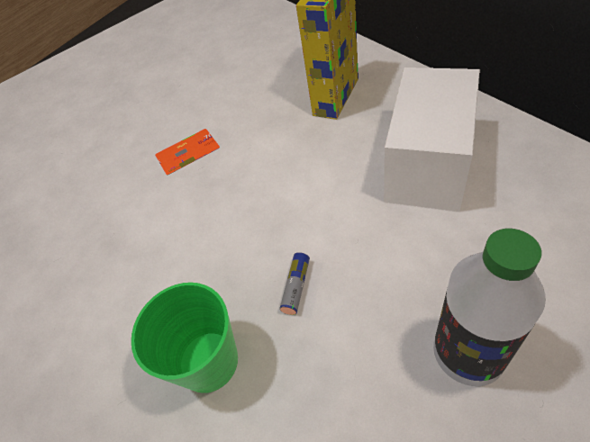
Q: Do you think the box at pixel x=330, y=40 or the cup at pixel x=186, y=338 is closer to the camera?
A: cup
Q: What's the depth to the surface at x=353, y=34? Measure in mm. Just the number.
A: 596
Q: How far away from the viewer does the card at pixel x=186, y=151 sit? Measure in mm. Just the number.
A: 628
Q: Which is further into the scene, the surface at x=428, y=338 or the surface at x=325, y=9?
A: surface at x=325, y=9
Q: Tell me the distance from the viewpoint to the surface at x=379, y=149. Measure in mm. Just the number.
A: 573
